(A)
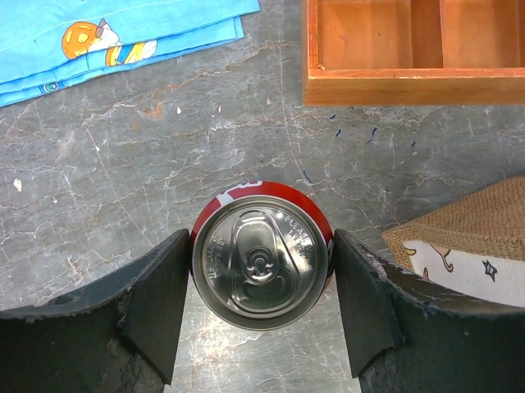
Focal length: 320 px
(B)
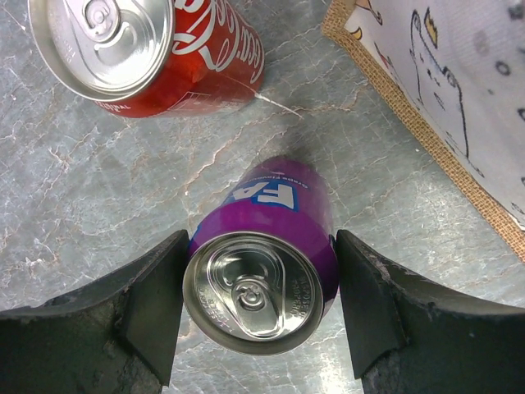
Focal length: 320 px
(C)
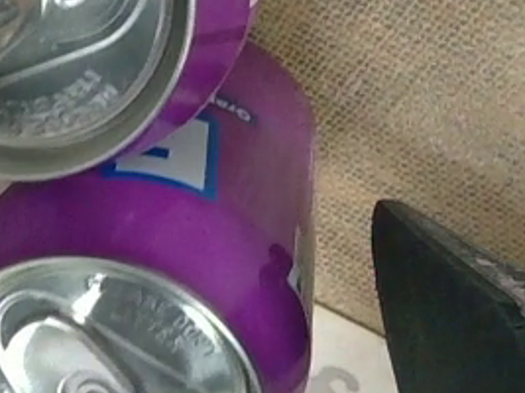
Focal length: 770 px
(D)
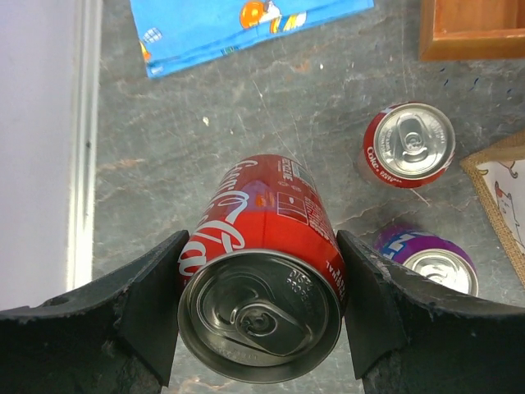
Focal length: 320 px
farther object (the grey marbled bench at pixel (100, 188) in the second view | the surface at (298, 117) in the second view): the grey marbled bench at pixel (100, 188) in the second view
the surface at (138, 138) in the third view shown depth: 10.2 cm
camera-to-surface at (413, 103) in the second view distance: 17.2 cm
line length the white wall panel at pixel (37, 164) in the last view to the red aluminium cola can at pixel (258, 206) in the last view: 41.7 cm
